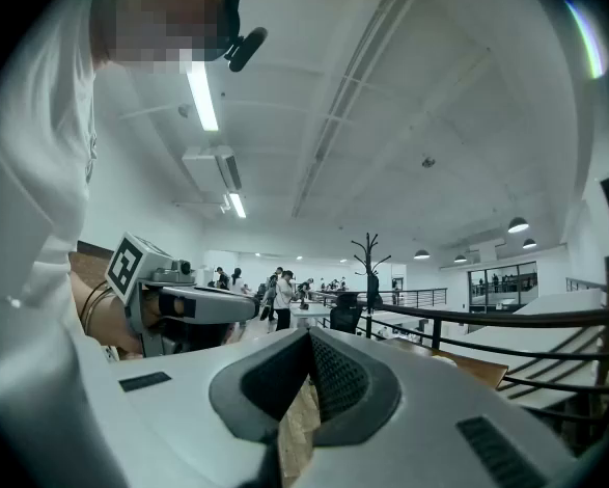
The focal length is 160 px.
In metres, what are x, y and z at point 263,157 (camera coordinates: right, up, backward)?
(-0.777, 1.616, -2.692)

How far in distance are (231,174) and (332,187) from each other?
7.735 feet

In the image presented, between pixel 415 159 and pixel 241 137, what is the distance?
320.8 cm

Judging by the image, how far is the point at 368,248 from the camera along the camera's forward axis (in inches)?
57.06

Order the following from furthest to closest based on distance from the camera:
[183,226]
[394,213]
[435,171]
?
[394,213]
[183,226]
[435,171]

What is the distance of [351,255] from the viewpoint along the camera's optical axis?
207.31 inches

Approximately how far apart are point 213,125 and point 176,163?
1.576 m

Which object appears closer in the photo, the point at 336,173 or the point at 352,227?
the point at 336,173

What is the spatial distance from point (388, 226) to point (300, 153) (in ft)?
13.787

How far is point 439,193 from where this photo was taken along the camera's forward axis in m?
3.209

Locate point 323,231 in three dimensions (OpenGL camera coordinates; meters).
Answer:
(0.632, 0.444, -5.290)

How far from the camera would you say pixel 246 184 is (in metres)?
3.431

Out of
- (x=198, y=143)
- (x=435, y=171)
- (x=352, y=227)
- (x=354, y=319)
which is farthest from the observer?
(x=352, y=227)

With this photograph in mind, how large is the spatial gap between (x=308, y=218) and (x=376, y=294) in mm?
4266

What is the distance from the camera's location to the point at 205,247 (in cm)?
454.0

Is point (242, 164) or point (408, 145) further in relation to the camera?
point (242, 164)

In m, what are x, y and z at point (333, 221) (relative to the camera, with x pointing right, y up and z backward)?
(1.004, 0.779, -5.358)

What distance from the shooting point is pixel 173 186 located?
9.419ft

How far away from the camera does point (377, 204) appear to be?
4.156 meters

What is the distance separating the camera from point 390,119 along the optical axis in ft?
6.164

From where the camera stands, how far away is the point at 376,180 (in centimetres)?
327.1

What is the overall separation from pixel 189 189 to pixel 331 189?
3.399 meters

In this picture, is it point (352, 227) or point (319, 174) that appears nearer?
point (319, 174)
